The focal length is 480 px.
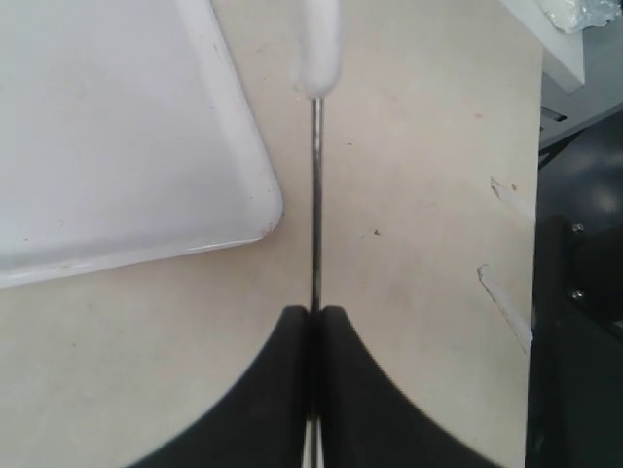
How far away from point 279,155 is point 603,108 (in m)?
1.405

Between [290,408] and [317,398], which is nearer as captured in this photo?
[290,408]

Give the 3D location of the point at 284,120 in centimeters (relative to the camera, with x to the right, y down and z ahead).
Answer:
(-1.8, -6.3, 33.0)

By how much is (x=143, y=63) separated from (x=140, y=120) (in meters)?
0.041

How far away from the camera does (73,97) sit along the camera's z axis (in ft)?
0.832

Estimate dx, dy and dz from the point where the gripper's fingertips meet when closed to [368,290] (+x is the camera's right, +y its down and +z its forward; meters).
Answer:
(0.035, 0.017, 0.184)

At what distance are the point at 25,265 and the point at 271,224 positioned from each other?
12.1cm

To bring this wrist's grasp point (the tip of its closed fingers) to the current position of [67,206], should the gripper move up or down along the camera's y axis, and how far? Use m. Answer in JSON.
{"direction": "up", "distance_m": 0.035}

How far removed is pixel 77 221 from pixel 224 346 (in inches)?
3.62

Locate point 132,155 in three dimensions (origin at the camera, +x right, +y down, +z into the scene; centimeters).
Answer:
(-9.5, -3.0, 25.7)

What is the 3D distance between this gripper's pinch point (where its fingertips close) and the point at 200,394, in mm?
128

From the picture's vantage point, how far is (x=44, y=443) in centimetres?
18.6

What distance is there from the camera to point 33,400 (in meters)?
0.190

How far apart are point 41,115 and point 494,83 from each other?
1.468ft

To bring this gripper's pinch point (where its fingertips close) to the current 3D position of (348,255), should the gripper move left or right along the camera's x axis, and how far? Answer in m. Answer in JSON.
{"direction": "right", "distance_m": 0.023}

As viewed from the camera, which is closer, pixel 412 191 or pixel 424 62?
pixel 412 191

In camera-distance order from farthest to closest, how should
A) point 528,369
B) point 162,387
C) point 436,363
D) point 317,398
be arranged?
point 528,369 → point 436,363 → point 162,387 → point 317,398

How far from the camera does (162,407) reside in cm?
21.3

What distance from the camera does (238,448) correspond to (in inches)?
2.41

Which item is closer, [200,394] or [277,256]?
[200,394]

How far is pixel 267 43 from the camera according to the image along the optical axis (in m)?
0.357

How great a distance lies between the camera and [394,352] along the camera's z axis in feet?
0.962

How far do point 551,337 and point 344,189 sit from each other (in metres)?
0.193

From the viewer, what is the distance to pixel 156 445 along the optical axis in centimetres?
20.6

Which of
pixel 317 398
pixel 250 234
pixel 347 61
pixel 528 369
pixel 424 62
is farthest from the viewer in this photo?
pixel 424 62

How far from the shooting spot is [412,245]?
343 mm

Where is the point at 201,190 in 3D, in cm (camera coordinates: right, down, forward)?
(-6.1, -1.2, 27.0)
